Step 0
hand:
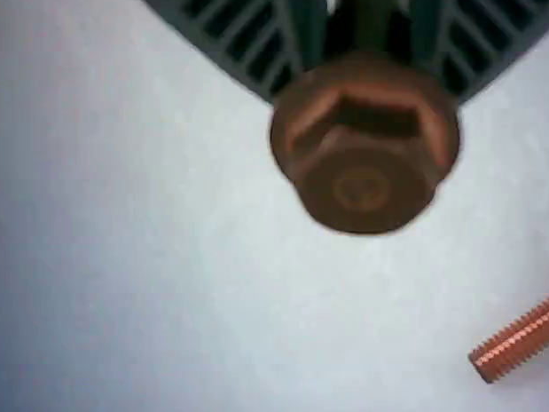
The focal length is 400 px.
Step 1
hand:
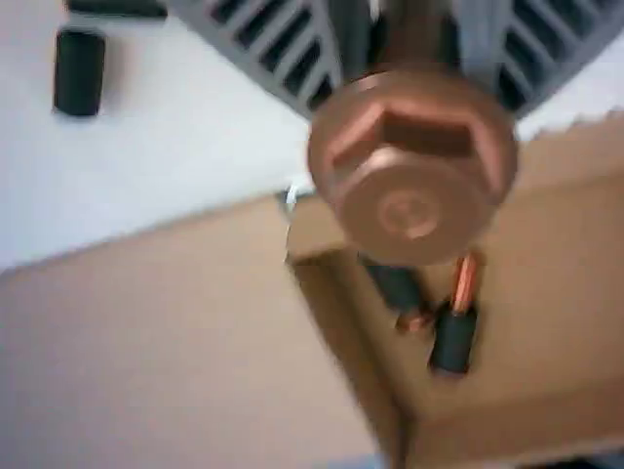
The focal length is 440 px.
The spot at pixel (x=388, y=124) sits 0.064 m from the camera.
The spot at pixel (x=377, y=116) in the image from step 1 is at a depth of 0.064 m.
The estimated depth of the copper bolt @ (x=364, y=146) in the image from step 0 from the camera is 0.068 m.
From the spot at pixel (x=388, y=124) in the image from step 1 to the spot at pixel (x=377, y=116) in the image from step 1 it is 0.002 m.
